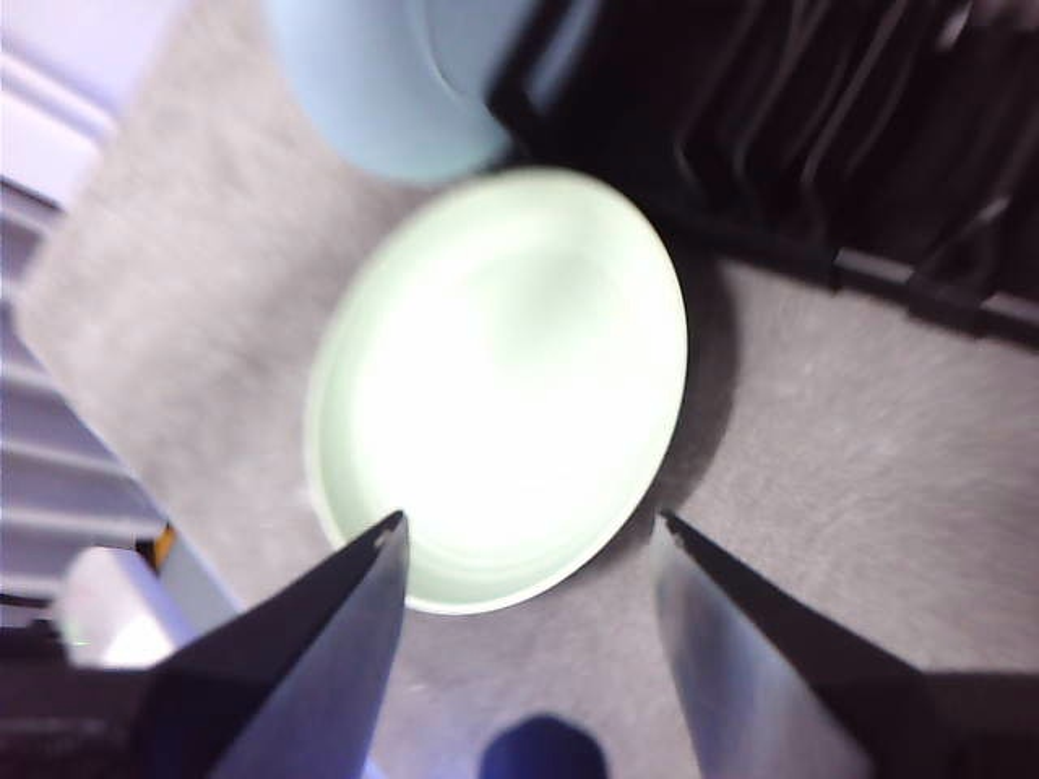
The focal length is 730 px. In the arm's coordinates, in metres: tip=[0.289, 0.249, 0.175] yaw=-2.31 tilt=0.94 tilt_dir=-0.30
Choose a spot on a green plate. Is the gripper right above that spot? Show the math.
Green plate: at (499, 377)
Spot straight below the gripper: (751, 630)
Gap right in the picture ≈ -0.103 m
Gap up in the picture ≈ 0.119 m
Picture right, in the arm's axes = (cos(yaw), sin(yaw)) = (cos(-2.31), sin(-2.31)) = (-0.674, -0.739)
Picture up, in the arm's axes = (-sin(yaw), cos(yaw)) = (0.739, -0.674)
Move = gap right × picture right + gap up × picture up = -0.103 × (-0.674, -0.739) + 0.119 × (0.739, -0.674) = (0.157, -0.004) m
Target = tip + move = (0.289, 0.249) + (0.157, -0.004) = (0.446, 0.245) m
Distance to move = √(0.157² + (-0.004)²) = 0.157 m
Lined up (within 0.02 m)? 0.157 ≥ 0.02, so no
